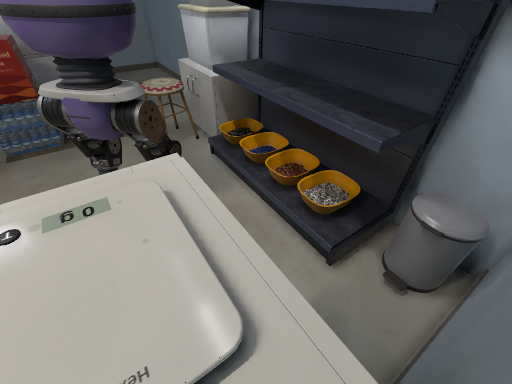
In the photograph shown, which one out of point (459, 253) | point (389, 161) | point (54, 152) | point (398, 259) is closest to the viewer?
point (459, 253)

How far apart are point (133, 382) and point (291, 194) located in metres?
1.219

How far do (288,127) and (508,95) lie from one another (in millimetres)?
1109

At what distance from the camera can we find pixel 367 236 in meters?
1.237

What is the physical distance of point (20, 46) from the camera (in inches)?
72.16

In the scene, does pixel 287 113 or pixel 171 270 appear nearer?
pixel 171 270

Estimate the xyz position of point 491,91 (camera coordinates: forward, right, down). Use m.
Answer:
(0.853, 0.816, -0.348)

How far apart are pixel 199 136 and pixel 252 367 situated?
2105 mm

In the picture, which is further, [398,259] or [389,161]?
[389,161]

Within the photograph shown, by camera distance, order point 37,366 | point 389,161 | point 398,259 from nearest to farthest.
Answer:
point 37,366, point 398,259, point 389,161

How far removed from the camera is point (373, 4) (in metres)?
0.674

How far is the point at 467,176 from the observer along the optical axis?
100.0cm

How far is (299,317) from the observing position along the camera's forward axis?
0.193 m

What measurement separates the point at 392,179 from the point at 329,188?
0.302 meters

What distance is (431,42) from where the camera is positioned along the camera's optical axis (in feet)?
2.954

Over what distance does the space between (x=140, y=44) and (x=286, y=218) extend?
3.723 meters

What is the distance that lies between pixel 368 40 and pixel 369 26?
0.052 m

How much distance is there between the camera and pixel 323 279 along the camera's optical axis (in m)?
1.100

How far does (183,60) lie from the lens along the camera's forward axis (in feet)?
6.461

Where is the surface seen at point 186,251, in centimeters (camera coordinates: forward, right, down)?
(21.8, -6.2, 5.3)

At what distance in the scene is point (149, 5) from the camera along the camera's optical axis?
3.283m

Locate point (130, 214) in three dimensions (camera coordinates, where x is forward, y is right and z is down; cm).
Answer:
(25.2, -12.9, 2.3)

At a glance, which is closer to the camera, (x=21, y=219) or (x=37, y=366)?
(x=37, y=366)
